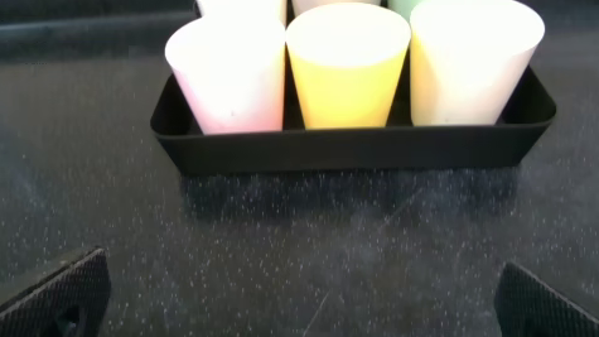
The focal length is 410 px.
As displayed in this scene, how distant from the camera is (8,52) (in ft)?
1.453

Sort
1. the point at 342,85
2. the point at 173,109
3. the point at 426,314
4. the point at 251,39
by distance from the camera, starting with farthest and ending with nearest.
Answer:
the point at 173,109 > the point at 251,39 > the point at 342,85 > the point at 426,314

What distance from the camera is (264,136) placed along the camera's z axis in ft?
0.849

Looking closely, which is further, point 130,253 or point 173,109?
point 173,109

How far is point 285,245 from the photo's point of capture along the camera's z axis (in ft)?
0.827

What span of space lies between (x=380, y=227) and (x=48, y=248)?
21.3 cm

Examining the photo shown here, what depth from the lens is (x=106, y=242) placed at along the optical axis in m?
0.260

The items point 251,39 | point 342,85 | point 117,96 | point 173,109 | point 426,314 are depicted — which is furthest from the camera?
point 117,96

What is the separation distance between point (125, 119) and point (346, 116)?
0.199 meters

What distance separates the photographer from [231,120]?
10.25 inches

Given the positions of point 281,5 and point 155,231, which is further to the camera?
point 281,5

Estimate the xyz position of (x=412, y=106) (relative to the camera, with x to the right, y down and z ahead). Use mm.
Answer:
(80, -44, 292)

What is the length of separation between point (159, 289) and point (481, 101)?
0.741 feet

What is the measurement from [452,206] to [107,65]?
0.353 m

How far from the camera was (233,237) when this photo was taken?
0.258 m

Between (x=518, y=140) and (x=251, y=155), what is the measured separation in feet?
0.558

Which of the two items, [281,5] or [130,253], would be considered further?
[281,5]

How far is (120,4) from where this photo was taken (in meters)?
0.468

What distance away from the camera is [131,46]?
0.433 m

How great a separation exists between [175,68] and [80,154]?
0.138 meters

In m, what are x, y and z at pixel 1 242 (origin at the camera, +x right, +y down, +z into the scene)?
(-0.198, 0.049, 0.263)

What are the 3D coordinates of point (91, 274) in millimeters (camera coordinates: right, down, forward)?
(-48, 24, 92)

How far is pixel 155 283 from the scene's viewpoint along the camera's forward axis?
0.239 m
